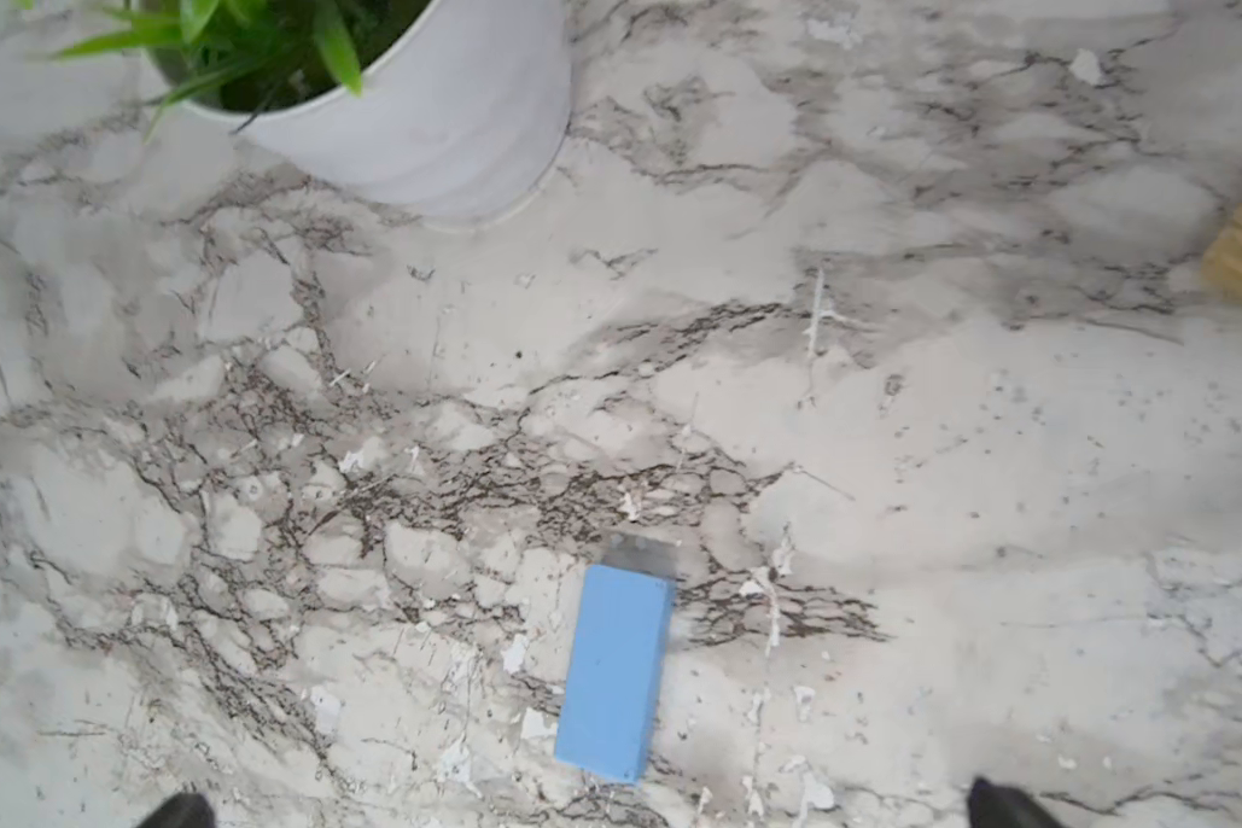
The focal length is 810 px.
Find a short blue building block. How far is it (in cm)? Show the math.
Location: (625, 600)
Endpoints: (570, 665), (659, 681)
Size in pixels = sqrt((659 - 570)^2 + (681 - 665)^2) = 90 px
Real size ≈ 3.0 cm
Distance from the camera = focal length * real size / size in pixels = 810 * 3.0 / 90 = 27.0 cm
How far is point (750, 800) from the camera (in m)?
0.26
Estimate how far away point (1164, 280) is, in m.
0.25
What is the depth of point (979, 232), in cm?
27.0
